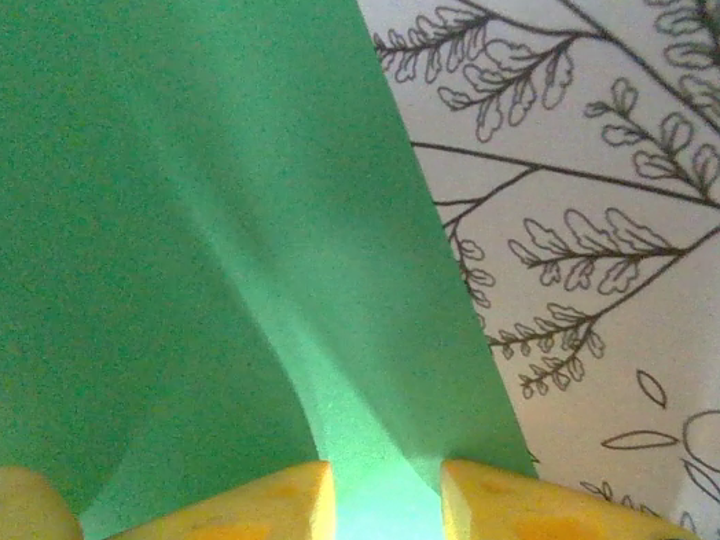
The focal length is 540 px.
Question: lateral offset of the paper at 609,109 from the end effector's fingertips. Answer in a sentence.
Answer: Lining my fingers up with the paper at 609,109 takes a sideways move of 2.0 centimetres to the right.

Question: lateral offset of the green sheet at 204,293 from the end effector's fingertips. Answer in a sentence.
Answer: Lining my fingers up with the green sheet at 204,293 takes a sideways move of 3.0 centimetres to the left.

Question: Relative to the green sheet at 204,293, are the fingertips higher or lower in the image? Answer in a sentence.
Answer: The fingertips are lower in the image.

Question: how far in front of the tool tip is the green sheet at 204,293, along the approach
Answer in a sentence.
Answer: For the fingertips to be even with the green sheet at 204,293, the arm must advance 0.7 centimetres.

